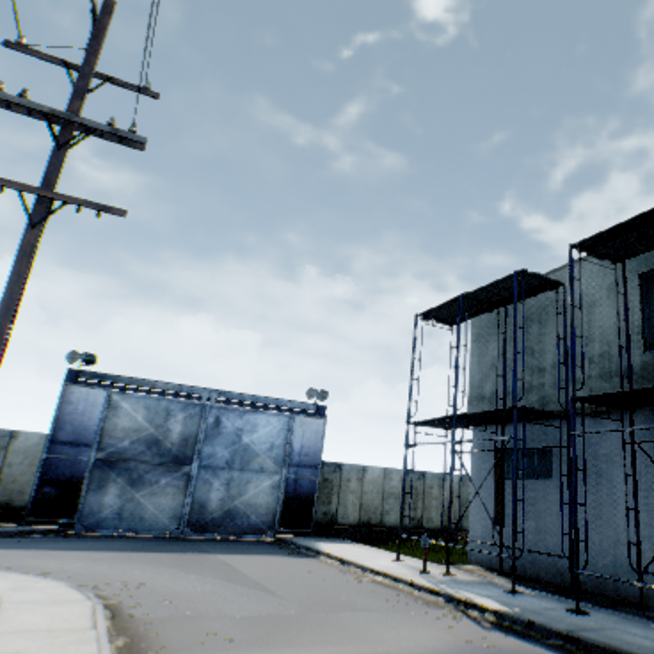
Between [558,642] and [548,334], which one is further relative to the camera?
[548,334]

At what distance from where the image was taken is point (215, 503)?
1060 inches

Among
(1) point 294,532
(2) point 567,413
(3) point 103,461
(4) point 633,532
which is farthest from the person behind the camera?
(1) point 294,532

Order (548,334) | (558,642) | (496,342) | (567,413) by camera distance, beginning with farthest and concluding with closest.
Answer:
(496,342) → (548,334) → (567,413) → (558,642)

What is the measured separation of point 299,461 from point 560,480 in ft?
49.4

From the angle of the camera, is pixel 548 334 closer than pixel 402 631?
No

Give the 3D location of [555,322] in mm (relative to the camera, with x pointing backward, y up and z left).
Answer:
(-18532, 144, -7863)

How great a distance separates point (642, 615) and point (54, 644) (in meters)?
11.5

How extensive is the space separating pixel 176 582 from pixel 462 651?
782cm

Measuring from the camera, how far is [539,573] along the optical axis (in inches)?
688

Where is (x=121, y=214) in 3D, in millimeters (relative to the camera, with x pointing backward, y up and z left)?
(-9633, 1841, 3199)

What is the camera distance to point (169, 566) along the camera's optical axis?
57.1ft

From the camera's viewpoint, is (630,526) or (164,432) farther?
(164,432)

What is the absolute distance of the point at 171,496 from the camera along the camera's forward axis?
26401 mm

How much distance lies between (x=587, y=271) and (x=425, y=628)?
11877 millimetres

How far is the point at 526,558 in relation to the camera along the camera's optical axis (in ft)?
59.4

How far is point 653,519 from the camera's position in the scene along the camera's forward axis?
13953 mm

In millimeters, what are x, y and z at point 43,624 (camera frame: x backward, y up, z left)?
(-9355, -4279, 3992)

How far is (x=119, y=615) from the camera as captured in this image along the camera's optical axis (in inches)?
436

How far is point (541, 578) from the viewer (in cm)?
1737

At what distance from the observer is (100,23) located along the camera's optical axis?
1022 centimetres

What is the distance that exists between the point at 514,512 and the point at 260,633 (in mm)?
7724

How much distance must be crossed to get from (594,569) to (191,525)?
56.4 feet
